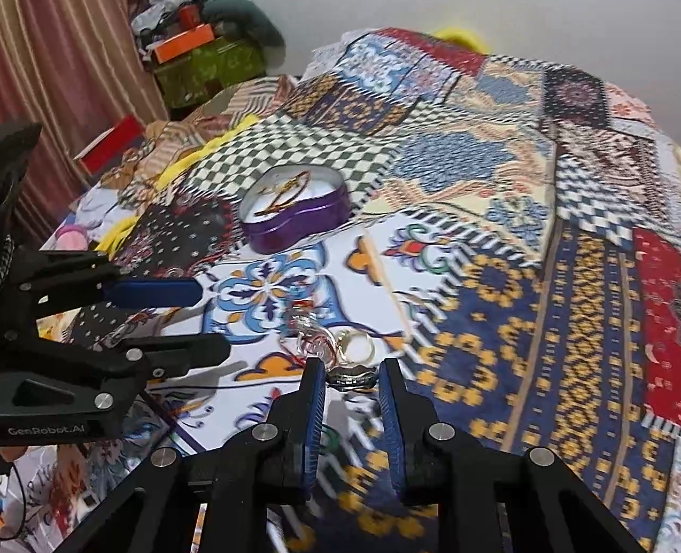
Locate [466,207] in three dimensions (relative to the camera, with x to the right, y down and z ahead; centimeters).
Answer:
(9.7, -5.4, 23.8)

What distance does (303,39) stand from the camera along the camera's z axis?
4.434 feet

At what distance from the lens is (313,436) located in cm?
8.0

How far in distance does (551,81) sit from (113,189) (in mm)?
1128

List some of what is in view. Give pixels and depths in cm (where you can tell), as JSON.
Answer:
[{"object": "dark silver ring", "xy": [353, 380]}, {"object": "patterned bedspread", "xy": [545, 265], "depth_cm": 21.4}, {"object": "tin", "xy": [296, 215], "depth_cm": 27.2}]

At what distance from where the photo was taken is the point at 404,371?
0.16 m

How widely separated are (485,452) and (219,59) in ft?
5.75

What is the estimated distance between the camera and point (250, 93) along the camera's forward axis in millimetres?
988

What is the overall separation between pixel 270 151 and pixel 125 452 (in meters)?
0.36

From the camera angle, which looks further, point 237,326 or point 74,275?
point 237,326

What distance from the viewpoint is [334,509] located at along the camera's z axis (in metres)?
0.10

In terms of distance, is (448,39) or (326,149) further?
(448,39)

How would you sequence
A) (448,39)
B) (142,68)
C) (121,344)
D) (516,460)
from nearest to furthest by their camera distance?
(516,460)
(121,344)
(448,39)
(142,68)

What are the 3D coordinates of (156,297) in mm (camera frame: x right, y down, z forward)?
(-103, 11, 165)

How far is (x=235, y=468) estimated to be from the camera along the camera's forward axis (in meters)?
0.07

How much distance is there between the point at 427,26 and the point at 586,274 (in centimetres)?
135.6

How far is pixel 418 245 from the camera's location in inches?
8.56

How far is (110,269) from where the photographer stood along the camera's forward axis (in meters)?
0.15
